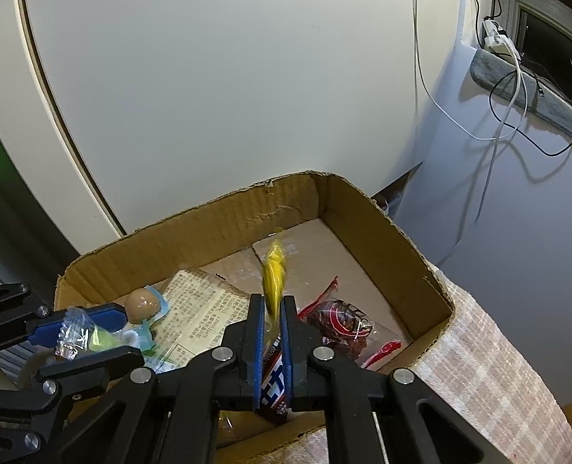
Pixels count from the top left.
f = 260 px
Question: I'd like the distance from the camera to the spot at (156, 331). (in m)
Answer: 0.15 m or so.

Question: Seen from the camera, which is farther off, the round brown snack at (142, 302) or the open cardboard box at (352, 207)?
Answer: The open cardboard box, by depth.

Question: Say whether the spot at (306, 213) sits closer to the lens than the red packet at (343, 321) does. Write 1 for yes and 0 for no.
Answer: 0

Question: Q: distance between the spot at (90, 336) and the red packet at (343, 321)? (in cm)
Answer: Roughly 15 cm in a straight line.

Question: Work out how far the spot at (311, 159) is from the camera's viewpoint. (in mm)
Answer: I'd say 304 mm.

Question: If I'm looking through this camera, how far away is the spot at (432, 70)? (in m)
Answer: Approximately 0.34 m.

